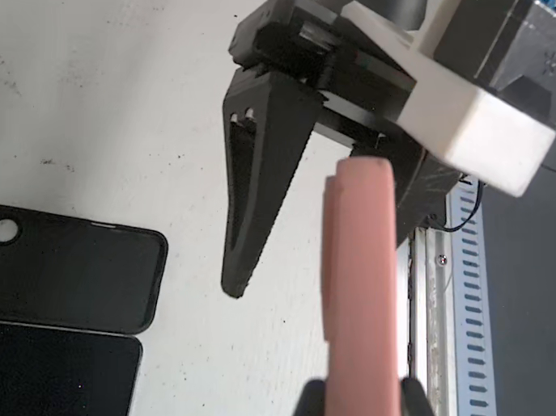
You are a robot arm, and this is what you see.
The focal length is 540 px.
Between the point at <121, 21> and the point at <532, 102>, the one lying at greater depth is the point at <121, 21>.
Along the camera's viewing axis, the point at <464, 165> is 13.1 cm out.
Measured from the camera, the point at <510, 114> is 12.8 cm away.
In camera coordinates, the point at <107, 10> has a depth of 54.7 cm.
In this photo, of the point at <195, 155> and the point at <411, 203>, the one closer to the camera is the point at <411, 203>.
